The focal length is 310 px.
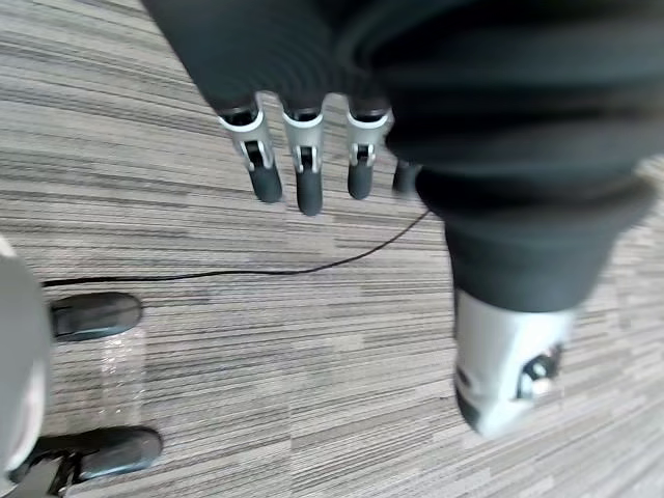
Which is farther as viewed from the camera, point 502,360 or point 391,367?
point 391,367

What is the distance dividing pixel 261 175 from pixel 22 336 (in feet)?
0.72

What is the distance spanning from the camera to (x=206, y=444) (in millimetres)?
554

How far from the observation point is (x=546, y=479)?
1.06 metres

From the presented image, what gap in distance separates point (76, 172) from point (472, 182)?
629mm

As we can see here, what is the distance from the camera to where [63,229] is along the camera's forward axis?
0.48m

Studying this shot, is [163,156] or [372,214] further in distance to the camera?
[372,214]

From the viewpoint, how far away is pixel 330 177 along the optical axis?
71.8 cm

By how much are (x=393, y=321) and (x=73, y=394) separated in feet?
2.03

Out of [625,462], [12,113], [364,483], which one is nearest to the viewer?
[12,113]

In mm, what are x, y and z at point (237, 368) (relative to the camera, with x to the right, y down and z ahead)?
(-196, 207, 589)

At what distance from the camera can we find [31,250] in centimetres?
46.1

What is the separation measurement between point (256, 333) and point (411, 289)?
1.339 feet

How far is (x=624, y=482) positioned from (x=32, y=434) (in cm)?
203.6

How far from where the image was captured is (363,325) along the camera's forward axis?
0.73m

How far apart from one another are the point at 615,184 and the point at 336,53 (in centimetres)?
5.2

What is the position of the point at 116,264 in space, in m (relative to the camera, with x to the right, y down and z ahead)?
(-0.364, 0.010, 0.511)

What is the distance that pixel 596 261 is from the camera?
0.06 meters

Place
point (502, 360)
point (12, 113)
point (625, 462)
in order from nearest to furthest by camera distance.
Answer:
point (502, 360)
point (12, 113)
point (625, 462)

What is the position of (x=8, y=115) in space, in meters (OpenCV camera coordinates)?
(-0.492, -0.209, 0.458)

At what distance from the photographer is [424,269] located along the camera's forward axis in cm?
85.0

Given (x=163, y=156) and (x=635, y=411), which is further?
(x=635, y=411)

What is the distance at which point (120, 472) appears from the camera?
48.1 centimetres
